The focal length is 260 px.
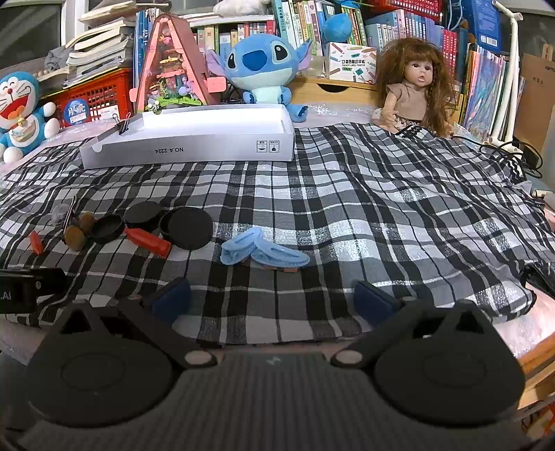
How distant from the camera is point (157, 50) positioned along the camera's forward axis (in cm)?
39.5

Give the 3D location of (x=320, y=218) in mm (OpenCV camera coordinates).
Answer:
(38, -2, 214)

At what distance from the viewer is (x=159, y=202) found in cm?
22.7

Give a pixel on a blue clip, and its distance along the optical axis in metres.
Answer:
(263, 251), 0.172 metres

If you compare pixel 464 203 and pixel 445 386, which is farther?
pixel 464 203

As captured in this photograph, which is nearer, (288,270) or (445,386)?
(445,386)

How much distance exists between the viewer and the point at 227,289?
15.3 centimetres

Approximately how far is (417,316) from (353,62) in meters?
0.614

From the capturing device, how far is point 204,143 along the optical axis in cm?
28.7

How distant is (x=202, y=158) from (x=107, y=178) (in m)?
0.125

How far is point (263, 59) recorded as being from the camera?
0.410 meters

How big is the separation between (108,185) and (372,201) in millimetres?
285

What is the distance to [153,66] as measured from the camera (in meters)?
0.414

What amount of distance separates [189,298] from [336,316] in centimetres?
8.5

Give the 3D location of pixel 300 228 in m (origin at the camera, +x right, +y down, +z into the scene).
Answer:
(0.020, 0.005, 0.207)

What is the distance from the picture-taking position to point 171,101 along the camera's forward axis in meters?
0.460

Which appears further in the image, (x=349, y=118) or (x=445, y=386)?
(x=349, y=118)

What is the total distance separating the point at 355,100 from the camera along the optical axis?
54.8 cm

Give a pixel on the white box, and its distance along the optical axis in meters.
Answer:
(187, 151), 0.291 meters
